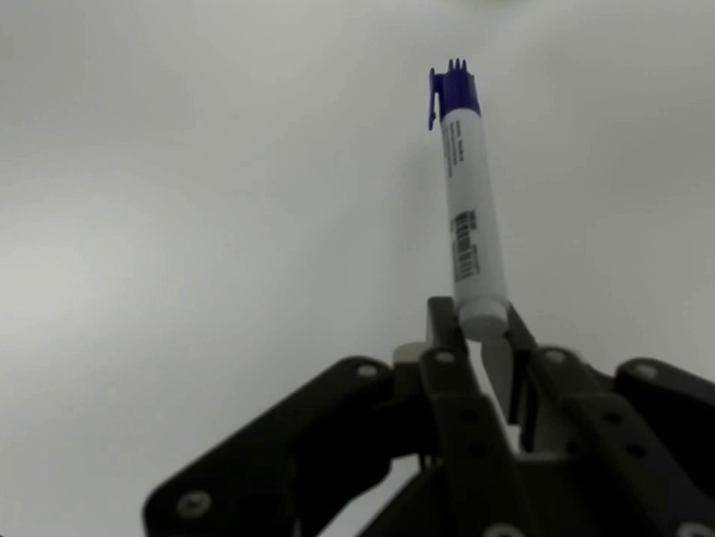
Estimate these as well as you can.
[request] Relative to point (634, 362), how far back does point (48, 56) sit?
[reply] Approximately 202 mm.
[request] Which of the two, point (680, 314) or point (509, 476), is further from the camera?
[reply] Point (680, 314) is more distant.
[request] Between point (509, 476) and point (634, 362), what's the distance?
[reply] Roughly 60 mm.
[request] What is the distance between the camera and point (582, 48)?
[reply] It's about 314 mm away.
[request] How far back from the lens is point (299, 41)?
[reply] I'd estimate 318 mm.
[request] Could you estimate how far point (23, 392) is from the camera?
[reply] It's roughly 378 mm from the lens.
